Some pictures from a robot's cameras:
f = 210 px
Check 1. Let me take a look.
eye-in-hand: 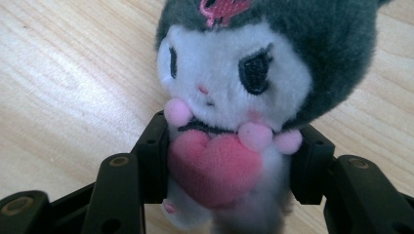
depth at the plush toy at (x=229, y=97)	6.8 centimetres
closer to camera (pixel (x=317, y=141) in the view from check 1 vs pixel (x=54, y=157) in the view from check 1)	pixel (x=317, y=141) in the view from check 1
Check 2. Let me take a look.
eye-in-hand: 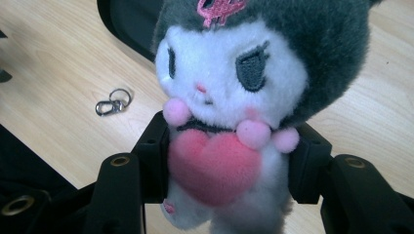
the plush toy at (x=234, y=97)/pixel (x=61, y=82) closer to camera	the plush toy at (x=234, y=97)
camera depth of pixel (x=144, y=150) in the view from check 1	7.3 centimetres
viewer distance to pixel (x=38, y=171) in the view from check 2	37.7 centimetres
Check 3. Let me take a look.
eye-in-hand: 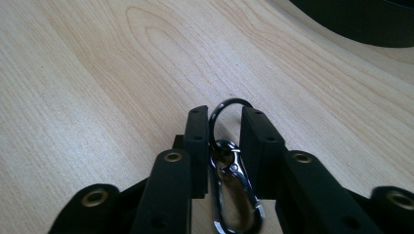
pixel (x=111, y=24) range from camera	13.7 centimetres
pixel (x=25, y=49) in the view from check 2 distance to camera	35.1 centimetres
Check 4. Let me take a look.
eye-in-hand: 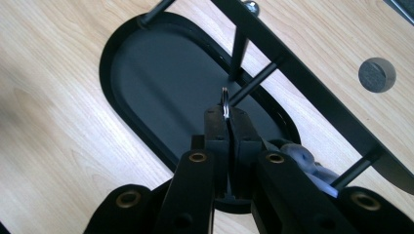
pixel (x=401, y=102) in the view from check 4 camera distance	28.7 centimetres
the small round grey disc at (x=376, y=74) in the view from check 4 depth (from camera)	29.1 centimetres
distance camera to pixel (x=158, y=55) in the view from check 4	30.0 centimetres
